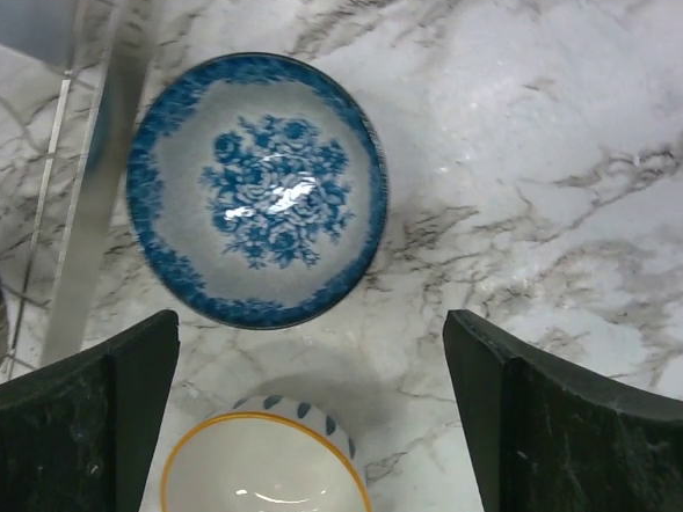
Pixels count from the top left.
Q: How far does the surface at (258, 454) sit from the surface at (525, 313)? Give it in cm. A rough figure will do.
A: 17cm
Q: Find the depth of the surface at (550, 346). Give it in cm. A rough figure will do.
A: 25cm
Q: Depth to the surface at (258, 454), please. Give it in cm. A rough figure will do.
A: 27cm
Q: How much distance separates the camera from the surface at (14, 141)? Give it in cm. A rough figure will do.
A: 27cm
Q: Checking: how far is the surface at (122, 218) from my camera right now? Give it in cm. A rough figure will do.
A: 27cm
Q: Depth of the surface at (525, 313) from the viewer? Give it in cm. A rough figure will do.
A: 24cm
Q: Camera distance of the surface at (125, 316)? Give it in cm. A rough figure will do.
A: 28cm
